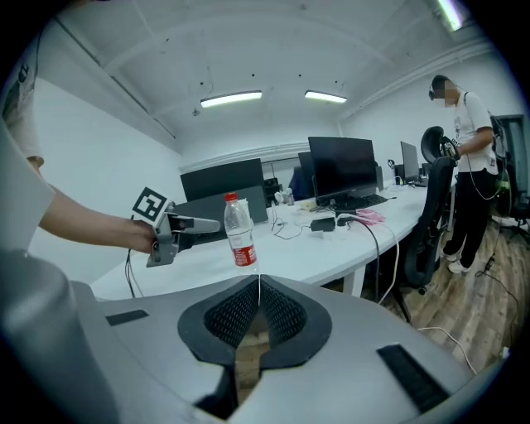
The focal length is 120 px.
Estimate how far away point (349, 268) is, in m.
0.291
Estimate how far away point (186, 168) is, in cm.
294.5
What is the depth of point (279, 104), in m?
2.758
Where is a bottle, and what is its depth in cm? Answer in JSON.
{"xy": [238, 227], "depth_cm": 29.6}
